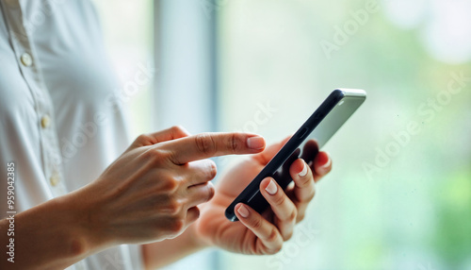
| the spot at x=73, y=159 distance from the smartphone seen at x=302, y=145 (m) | 0.214 |
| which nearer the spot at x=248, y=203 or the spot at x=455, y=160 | spot at x=248, y=203 |
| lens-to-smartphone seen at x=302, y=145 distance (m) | 0.499 |
